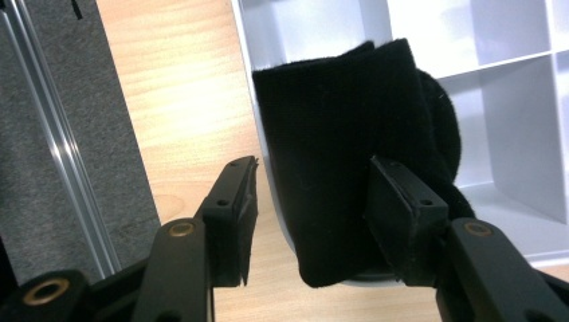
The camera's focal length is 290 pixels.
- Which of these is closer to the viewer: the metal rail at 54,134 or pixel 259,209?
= pixel 259,209
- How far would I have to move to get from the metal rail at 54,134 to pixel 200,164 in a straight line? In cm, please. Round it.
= 94
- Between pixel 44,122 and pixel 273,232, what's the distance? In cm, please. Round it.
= 99
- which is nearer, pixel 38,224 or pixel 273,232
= pixel 273,232
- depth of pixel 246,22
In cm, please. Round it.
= 12
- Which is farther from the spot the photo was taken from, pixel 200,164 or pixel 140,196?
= pixel 140,196
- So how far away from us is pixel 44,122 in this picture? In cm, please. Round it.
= 87
